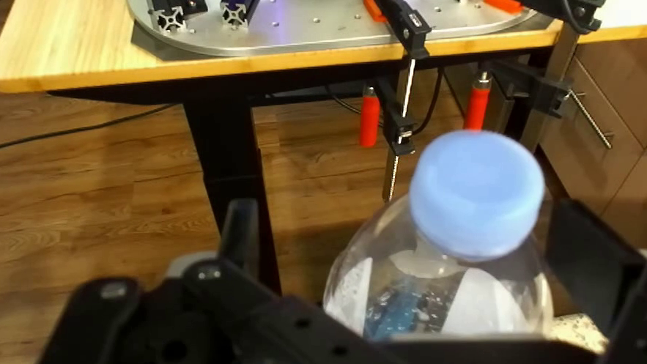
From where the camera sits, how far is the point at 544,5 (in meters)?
0.51

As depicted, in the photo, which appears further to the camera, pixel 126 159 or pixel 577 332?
pixel 126 159

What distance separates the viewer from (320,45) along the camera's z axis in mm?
501

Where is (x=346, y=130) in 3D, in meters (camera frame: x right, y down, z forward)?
(0.072, -0.163, 1.672)

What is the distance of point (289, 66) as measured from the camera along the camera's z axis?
1.687 feet

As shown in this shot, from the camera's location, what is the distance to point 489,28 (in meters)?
0.52

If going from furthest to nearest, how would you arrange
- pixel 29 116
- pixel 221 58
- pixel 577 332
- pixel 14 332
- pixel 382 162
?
pixel 29 116
pixel 382 162
pixel 14 332
pixel 221 58
pixel 577 332

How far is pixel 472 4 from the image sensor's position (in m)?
0.53

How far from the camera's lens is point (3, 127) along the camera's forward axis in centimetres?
170.0

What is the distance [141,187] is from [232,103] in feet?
3.37

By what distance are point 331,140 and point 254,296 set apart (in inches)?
60.89

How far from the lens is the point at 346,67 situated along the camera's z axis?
1.747ft

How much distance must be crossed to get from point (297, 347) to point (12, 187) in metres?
1.72

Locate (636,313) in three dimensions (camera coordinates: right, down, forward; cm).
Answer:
(5.5, 2.3, 9.8)

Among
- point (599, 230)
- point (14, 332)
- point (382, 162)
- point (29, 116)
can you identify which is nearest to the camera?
point (599, 230)

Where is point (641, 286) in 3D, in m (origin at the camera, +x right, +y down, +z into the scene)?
(0.065, 0.021, 0.113)

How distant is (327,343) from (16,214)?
1646 mm

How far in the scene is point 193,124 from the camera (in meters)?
0.63

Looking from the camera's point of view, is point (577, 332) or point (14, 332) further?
point (14, 332)

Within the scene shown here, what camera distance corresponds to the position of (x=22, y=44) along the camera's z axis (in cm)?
51.5

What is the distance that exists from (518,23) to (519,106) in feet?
0.56

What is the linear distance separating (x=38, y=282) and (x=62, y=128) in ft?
1.83

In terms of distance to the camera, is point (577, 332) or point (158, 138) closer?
point (577, 332)
